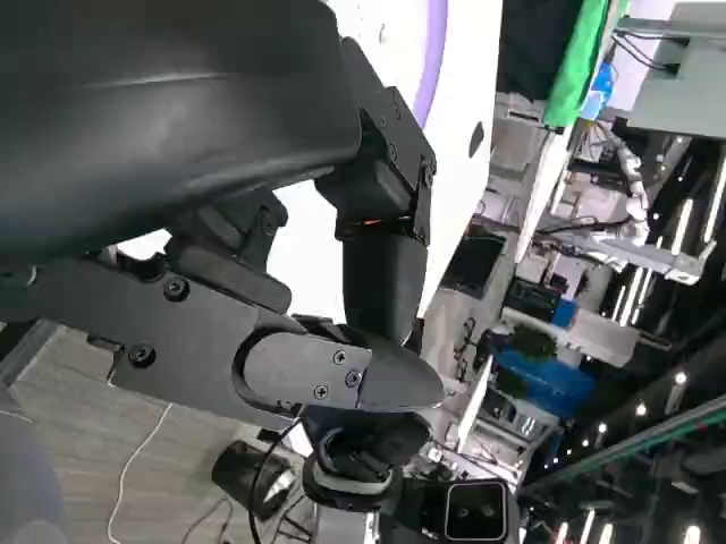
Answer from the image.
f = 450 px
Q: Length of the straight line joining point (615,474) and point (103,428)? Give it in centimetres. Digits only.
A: 402.7
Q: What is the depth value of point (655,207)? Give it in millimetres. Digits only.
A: 4498
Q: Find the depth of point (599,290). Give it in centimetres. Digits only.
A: 455.1
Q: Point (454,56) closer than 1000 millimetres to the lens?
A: Yep
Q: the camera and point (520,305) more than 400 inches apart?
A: Nope
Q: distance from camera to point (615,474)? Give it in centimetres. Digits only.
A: 375.6
